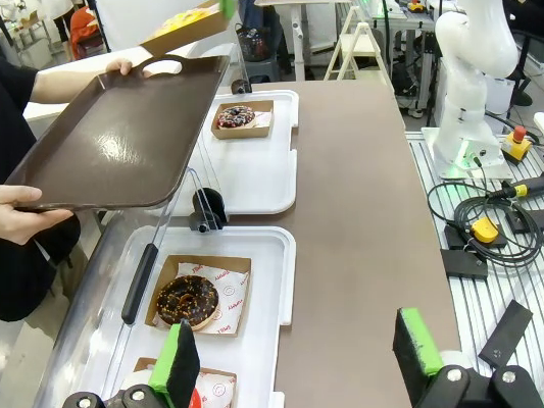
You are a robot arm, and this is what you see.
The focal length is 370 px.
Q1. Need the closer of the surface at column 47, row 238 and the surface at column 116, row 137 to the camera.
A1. surface at column 116, row 137

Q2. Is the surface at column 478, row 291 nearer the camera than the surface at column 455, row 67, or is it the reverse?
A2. surface at column 478, row 291

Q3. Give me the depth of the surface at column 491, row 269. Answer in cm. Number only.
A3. 69.2

